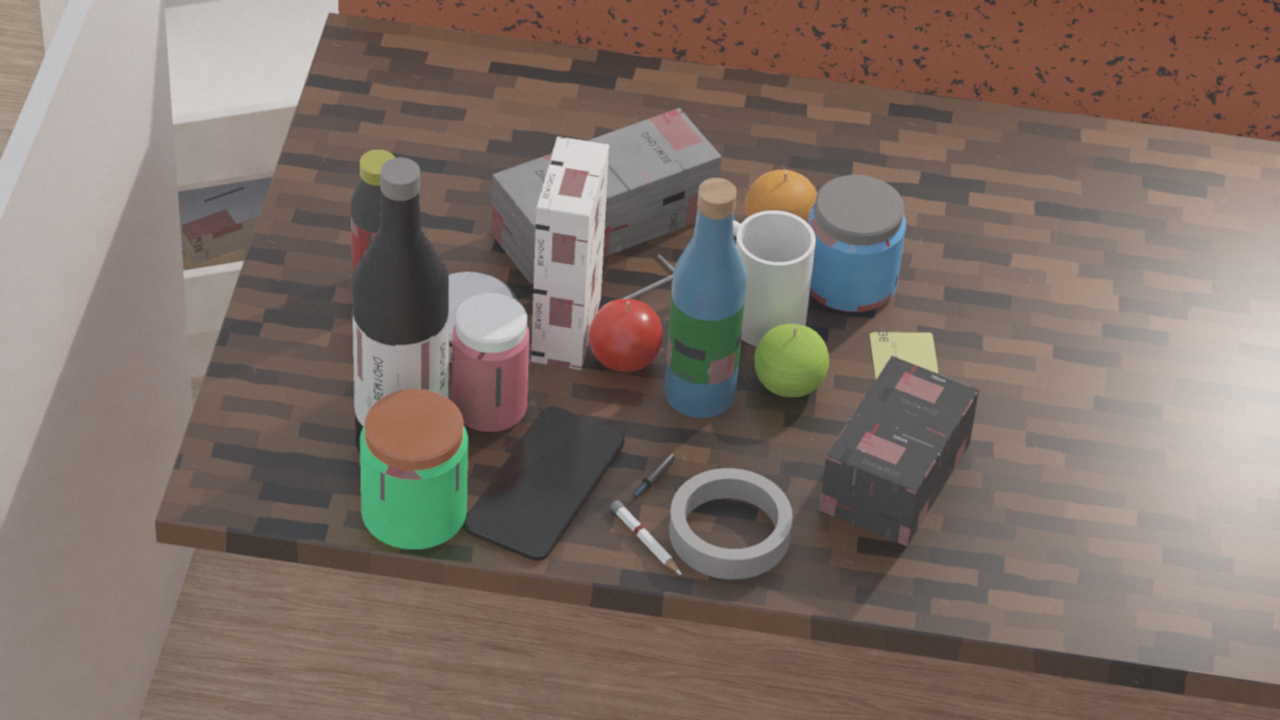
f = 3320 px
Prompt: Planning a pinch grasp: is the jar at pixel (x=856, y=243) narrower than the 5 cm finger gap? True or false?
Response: False.

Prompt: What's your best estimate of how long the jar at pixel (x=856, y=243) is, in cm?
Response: 12 cm.

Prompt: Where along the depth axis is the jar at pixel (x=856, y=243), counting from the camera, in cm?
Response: 281 cm.

